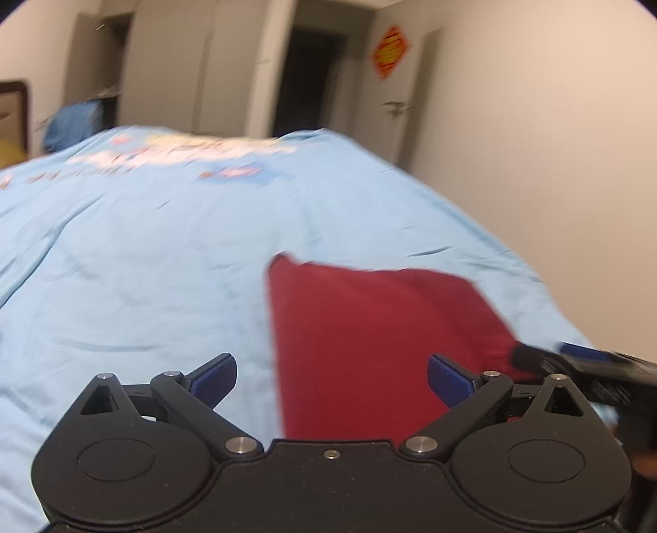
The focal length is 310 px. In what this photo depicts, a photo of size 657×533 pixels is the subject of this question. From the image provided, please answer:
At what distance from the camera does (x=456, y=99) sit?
6.062ft

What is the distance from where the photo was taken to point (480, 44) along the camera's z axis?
149.3 centimetres

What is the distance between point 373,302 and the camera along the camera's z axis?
29.1 cm

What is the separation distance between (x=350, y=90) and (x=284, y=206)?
371.8cm

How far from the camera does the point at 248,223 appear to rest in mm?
463

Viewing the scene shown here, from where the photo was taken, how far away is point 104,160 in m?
0.796

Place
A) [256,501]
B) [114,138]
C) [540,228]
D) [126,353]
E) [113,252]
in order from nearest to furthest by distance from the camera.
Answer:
[256,501]
[126,353]
[113,252]
[114,138]
[540,228]

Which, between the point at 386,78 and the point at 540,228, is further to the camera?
the point at 386,78

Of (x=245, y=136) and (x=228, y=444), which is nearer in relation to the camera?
(x=228, y=444)

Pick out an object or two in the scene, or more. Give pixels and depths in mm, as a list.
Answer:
- dark red folded garment (382,336): 251 mm

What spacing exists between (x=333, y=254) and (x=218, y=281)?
16.3 centimetres

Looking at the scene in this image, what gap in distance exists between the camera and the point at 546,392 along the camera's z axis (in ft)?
0.245

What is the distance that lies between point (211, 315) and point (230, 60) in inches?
110.45

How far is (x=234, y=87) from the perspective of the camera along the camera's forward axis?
223.3 cm

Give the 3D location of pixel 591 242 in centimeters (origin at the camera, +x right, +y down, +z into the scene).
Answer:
(117.2, -18.6, 102.3)

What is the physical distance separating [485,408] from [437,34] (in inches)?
118.07

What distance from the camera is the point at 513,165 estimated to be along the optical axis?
145.8cm

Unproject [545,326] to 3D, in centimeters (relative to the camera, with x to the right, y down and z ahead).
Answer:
(28.2, 5.8, 33.7)
